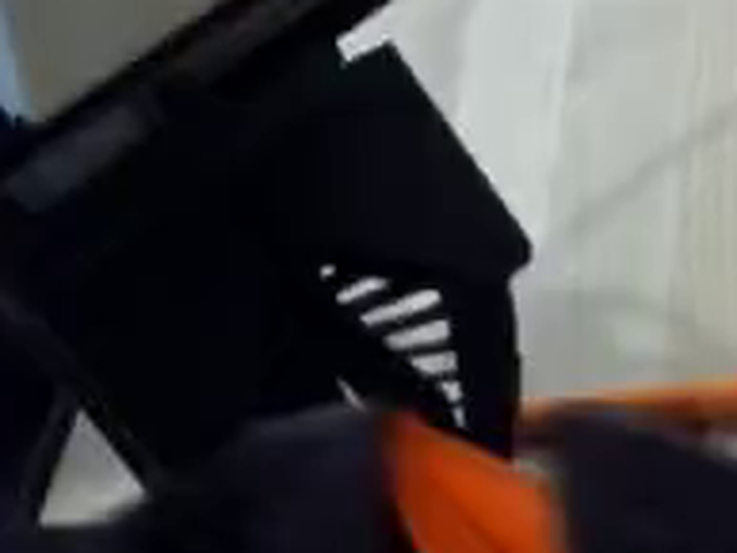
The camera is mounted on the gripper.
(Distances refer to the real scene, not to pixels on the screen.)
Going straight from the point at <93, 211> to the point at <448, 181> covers 2.8 in.
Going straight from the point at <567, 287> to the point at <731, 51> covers 3.7 in.
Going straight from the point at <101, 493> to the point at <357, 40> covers 8.2 in.
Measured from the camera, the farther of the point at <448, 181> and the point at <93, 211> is the point at <448, 181>.
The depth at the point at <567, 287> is 16.2 in.
